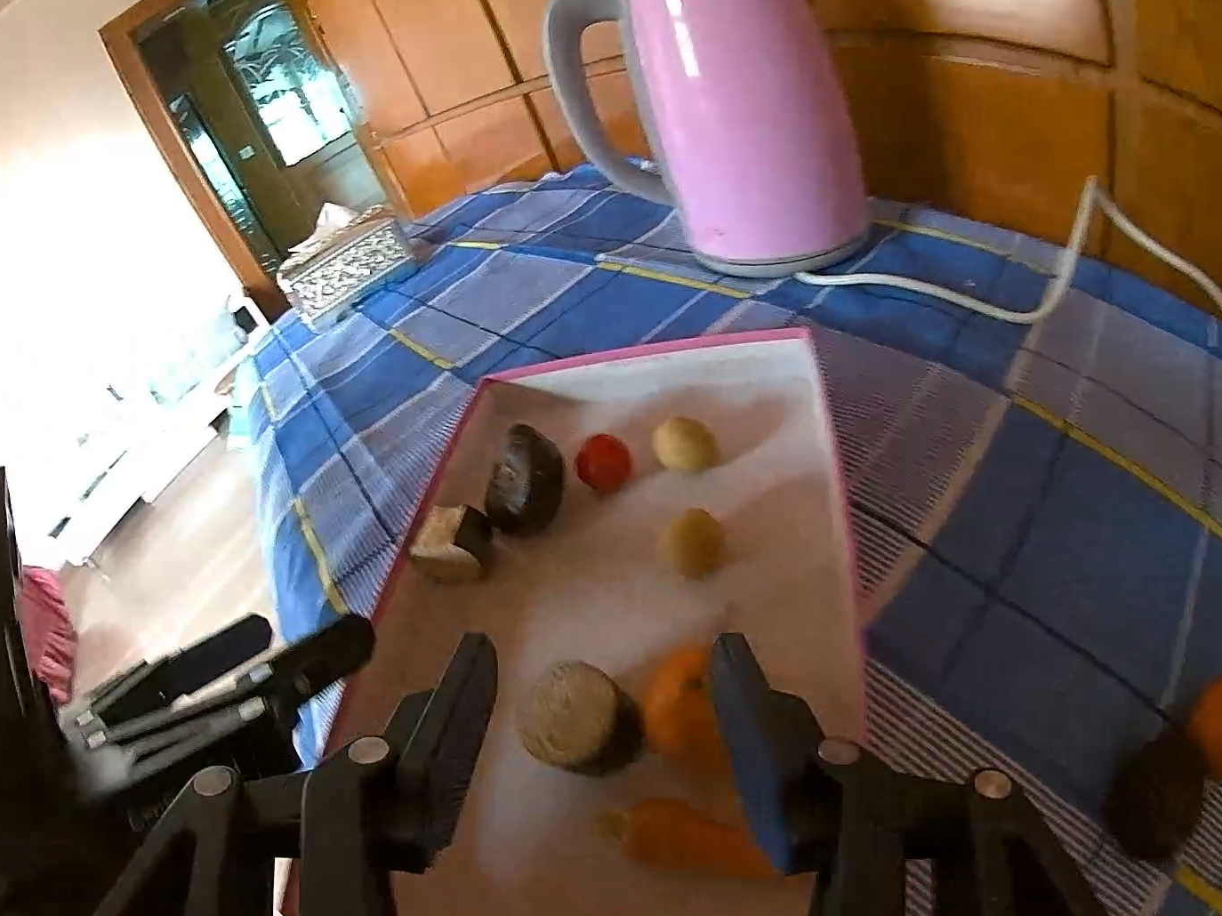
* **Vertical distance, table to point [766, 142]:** 0.097 metres
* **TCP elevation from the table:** 0.071 metres
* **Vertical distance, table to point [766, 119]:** 0.112 metres
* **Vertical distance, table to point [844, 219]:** 0.033 metres
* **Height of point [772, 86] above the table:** 0.133 metres
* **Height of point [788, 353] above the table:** 0.021 metres
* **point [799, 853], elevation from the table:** 0.102 metres
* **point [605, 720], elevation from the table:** 0.033 metres
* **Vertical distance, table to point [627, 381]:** 0.016 metres
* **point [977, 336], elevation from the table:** 0.000 metres
